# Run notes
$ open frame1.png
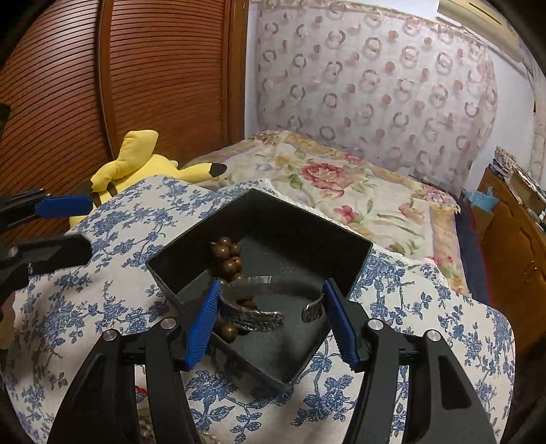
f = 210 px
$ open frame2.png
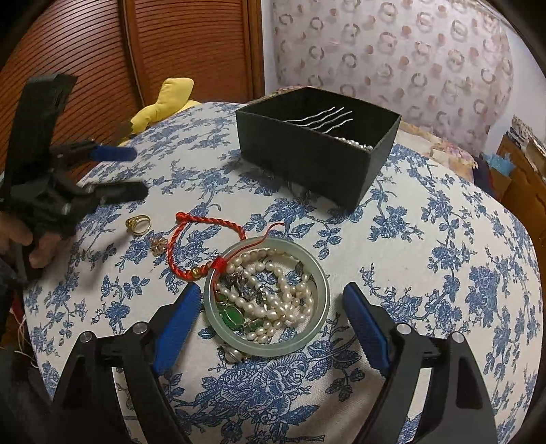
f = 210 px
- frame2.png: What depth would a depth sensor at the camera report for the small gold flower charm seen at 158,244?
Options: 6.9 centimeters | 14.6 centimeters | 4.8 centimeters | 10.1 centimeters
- 14.6 centimeters
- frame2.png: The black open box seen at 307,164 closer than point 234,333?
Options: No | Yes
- No
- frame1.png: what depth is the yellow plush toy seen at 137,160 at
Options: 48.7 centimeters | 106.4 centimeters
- 48.7 centimeters
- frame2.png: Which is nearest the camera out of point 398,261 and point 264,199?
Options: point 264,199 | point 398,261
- point 398,261
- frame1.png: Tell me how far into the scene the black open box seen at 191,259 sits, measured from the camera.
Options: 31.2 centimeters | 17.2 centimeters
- 17.2 centimeters
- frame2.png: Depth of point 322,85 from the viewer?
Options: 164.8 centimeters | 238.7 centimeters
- 164.8 centimeters
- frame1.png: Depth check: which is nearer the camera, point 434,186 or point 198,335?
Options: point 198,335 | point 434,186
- point 198,335
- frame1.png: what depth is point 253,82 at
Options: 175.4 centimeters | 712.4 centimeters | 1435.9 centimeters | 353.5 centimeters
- 175.4 centimeters
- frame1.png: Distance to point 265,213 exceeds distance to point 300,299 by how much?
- 3.0 centimeters.
